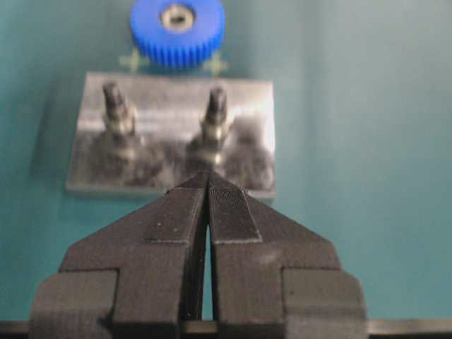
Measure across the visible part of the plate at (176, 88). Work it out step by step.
Physical size ≈ 14.8 cm
Edge pixels: (75, 130), (275, 142)
Size in the image = √((275 − 75)² + (142 − 130)²) = 200 px
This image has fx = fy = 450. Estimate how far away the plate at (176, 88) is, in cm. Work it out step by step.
Depth = focal length × physical size / size in the image = 450 × 14.8 / 200 = 33.3 cm
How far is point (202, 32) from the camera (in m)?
0.376
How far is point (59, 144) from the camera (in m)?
0.351
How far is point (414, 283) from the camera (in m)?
0.312
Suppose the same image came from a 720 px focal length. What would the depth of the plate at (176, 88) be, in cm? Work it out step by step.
Depth = focal length × physical size / size in the image = 720 × 14.8 / 200 = 53.3 cm
